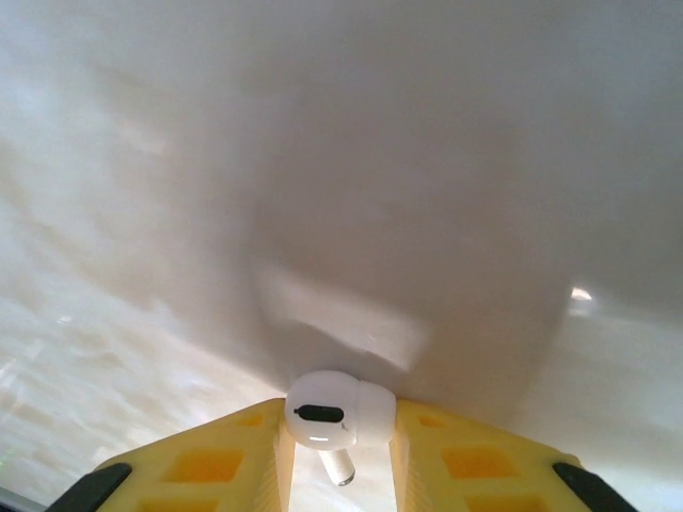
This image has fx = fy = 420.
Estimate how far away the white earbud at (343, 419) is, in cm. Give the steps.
Real size ≈ 2.0 cm
Endpoints: (300, 378), (370, 445)
Size in pixels = √((370 - 300)² + (445 - 378)²) = 97 px
Depth = focal length · real size / size in pixels = 420 · 2.0 / 97 = 8.7 cm
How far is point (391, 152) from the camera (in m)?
0.059
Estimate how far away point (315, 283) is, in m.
0.077
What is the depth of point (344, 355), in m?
0.086
